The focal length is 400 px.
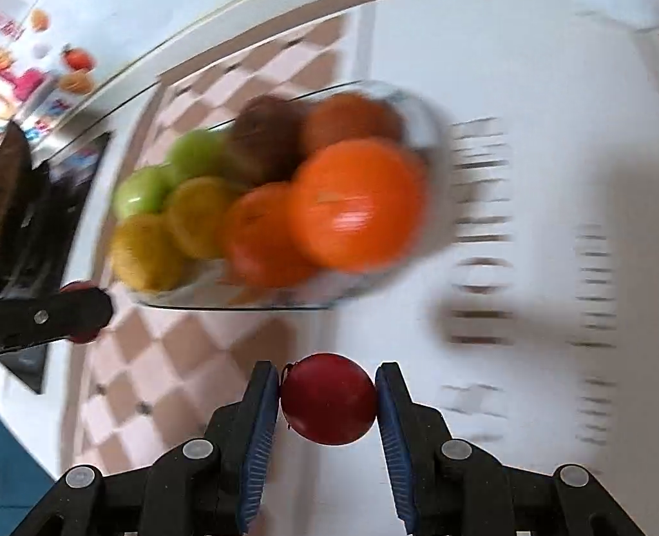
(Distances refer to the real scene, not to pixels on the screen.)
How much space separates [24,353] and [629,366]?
69.6 cm

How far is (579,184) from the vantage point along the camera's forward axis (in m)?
0.182

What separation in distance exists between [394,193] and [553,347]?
0.106 m

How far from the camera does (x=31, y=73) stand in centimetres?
46.6

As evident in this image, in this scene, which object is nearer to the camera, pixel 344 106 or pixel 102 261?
pixel 344 106

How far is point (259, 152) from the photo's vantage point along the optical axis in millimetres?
228

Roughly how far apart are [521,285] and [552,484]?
13.8cm

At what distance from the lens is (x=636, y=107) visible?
172 millimetres

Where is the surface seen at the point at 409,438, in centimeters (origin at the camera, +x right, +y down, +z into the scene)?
(1.7, 3.7, 8.0)

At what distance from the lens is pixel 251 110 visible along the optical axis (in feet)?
0.763

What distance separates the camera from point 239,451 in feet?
0.243

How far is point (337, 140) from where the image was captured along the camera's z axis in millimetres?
197

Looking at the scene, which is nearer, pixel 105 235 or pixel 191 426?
pixel 191 426

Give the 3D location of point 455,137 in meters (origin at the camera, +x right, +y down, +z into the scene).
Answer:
(0.078, -0.082, 0.230)

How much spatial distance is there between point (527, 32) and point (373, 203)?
0.203 m

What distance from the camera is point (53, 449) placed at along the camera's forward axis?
0.363m

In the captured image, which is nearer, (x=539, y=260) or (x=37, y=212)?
(x=539, y=260)
